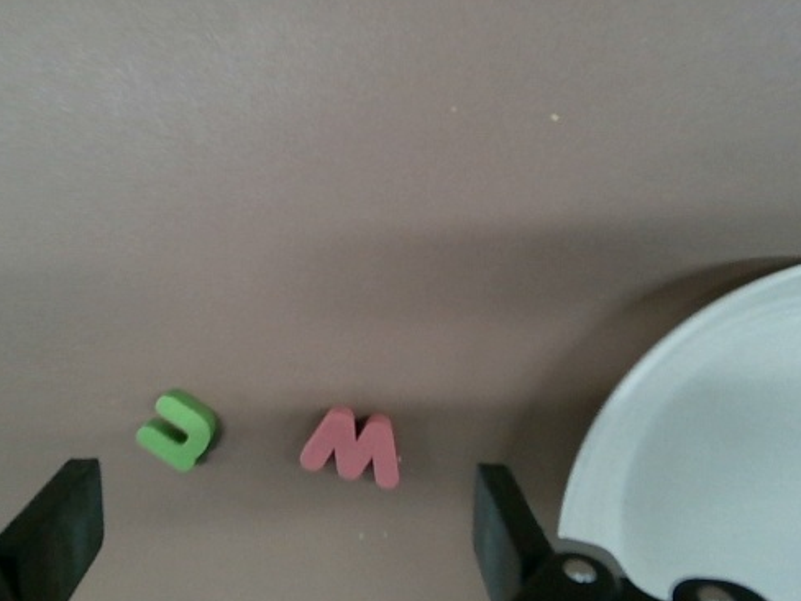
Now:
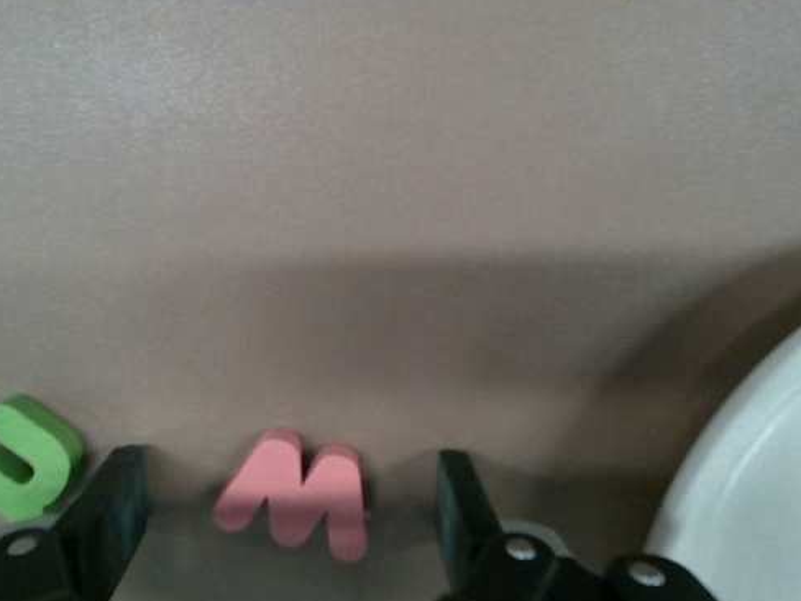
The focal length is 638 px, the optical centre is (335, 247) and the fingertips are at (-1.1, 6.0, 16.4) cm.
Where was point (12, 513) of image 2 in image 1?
[177, 464]
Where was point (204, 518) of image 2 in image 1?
[295, 459]
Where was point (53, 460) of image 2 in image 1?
[199, 429]
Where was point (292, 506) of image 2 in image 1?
[350, 455]
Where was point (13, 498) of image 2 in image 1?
[176, 453]
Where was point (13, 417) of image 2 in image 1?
[173, 403]
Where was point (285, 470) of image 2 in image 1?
[344, 432]
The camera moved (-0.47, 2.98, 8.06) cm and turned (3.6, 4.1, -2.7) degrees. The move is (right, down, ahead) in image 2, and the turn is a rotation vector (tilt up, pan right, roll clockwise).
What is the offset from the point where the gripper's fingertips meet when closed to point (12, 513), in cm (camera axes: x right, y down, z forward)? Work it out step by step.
Match in image 1: (177, 464)
Lens distortion: small
Without the rotation = (177, 464) rotated by (-3.6, -4.1, 2.7) degrees = (112, 506)
Disparity in x = 112 − 12 = 100 px
Pixels from centre = 112 − 335 = -223 px
Depth = (focal length × move right − pixels from centre × move ahead) ÷ disparity = (638 × (-0.47) − (-223) × 8.06) ÷ 100 = (-299.86 − (-1797.38)) ÷ 100 = 1497.52 ÷ 100 = 15.0 cm
Right of the camera = (x − centre x) × depth ÷ focal length = (12 − 335) × 15.0 ÷ 638 = -7.6 cm
Down from the camera = (y − centre y) × depth ÷ focal length = (513 − 247) × 15.0 ÷ 638 = 6.3 cm
From the fingertips = (right, down, depth) − fingertips = (-7.6, 6.3, 15.0) − (-1.1, 6.0, 16.4) = (-6.5, 0.3, -1.4) cm
Is that point where the fingertips would close? no
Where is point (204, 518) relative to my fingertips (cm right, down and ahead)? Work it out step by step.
Match in image 1: (295, 459)
Lens distortion: small
Without the rotation = (295, 459) rotated by (-3.6, -4.1, 2.7) degrees = (236, 503)
Disparity in x = 236 − 204 = 32 px
Pixels from centre = 236 − 335 = -99 px
Depth = (focal length × move right − pixels from centre × move ahead) ÷ disparity = (638 × (-0.47) − (-99) × 8.06) ÷ 32 = (-299.86 − (-797.94)) ÷ 32 = 498.08 ÷ 32 = 15.6 cm
Right of the camera = (x − centre x) × depth ÷ focal length = (204 − 335) × 15.6 ÷ 638 = -3.2 cm
Down from the camera = (y − centre y) × depth ÷ focal length = (518 − 247) × 15.6 ÷ 638 = 6.6 cm
From the fingertips = (right, down, depth) − fingertips = (-3.2, 6.6, 15.6) − (-1.1, 6.0, 16.4) = (-2.1, 0.6, -0.8) cm
Is that point where the fingertips would close? maybe
